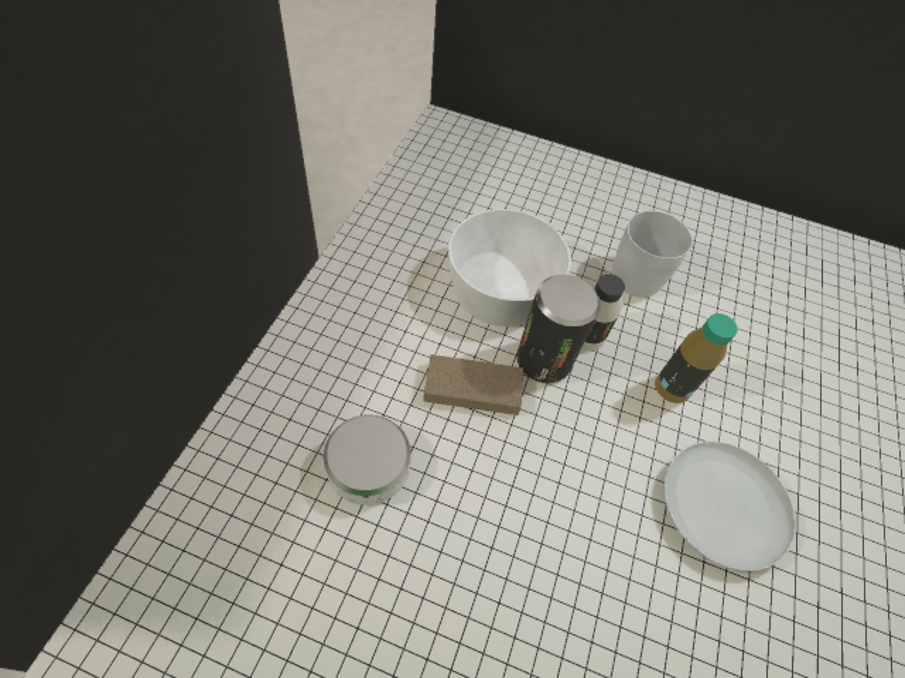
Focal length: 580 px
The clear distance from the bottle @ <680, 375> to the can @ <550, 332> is 9.9 cm.
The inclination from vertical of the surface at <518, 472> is 90°.
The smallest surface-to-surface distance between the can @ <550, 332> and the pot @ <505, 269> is 1.1 cm.
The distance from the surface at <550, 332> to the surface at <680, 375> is 16.0 cm.
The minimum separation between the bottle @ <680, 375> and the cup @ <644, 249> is 10.5 cm.
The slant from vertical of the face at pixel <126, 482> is 0°.
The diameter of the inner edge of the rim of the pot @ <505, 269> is 14.1 cm.
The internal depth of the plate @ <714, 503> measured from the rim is 1.6 cm.
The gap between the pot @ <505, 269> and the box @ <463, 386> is 6.1 cm.
